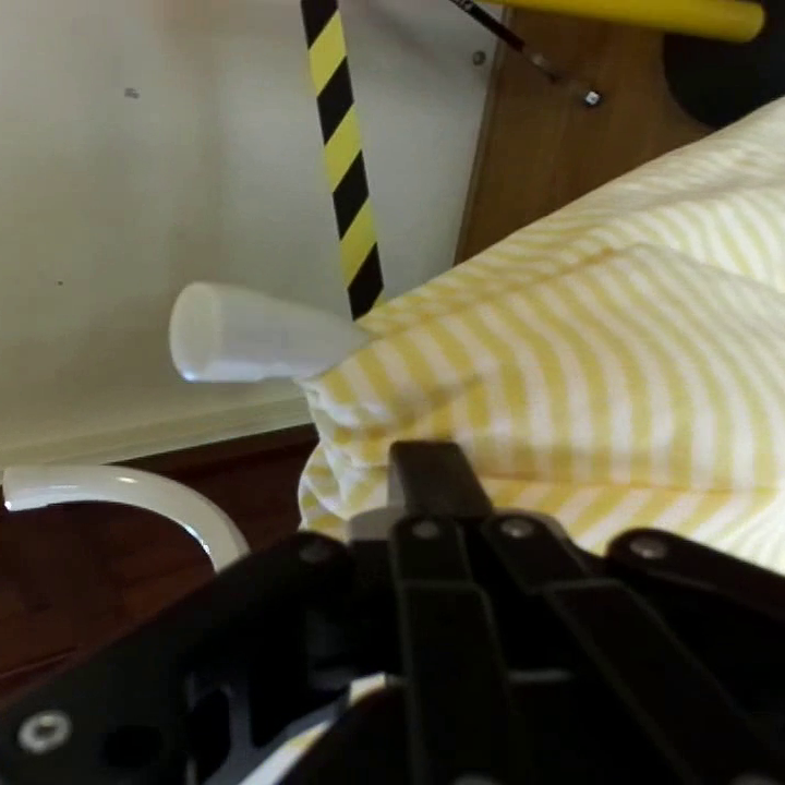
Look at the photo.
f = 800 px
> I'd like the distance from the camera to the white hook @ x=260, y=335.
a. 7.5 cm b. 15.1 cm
b.
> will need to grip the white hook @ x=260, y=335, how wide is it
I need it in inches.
0.6 in
